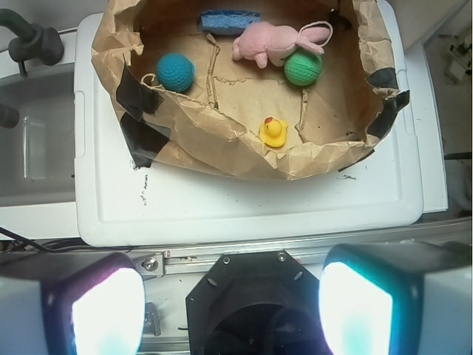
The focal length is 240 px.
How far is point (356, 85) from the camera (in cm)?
26.4
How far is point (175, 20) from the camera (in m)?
0.285
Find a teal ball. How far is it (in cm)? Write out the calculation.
Position in the image: (175, 72)
Edges: (156, 69), (194, 75)
Apparent size = √((194 - 156)² + (75 - 69)²) = 38 px
True size ≈ 4.1 cm
Distance from the camera = focal length × true size / apparent size = 240 × 4.1 / 38 = 25.9 cm
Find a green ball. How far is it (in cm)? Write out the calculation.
Position in the image: (303, 67)
Edges: (284, 61), (318, 75)
Apparent size = √((318 - 284)² + (75 - 61)²) = 37 px
True size ≈ 4.0 cm
Distance from the camera = focal length × true size / apparent size = 240 × 4.0 / 37 = 25.9 cm
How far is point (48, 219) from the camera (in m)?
0.285
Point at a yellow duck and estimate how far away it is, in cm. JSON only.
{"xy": [273, 132], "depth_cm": 26.7}
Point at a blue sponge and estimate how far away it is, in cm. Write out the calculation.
Position in the image: (230, 21)
Edges: (198, 21), (251, 23)
Apparent size = √((251 - 198)² + (23 - 21)²) = 53 px
True size ≈ 6.1 cm
Distance from the camera = focal length × true size / apparent size = 240 × 6.1 / 53 = 27.6 cm
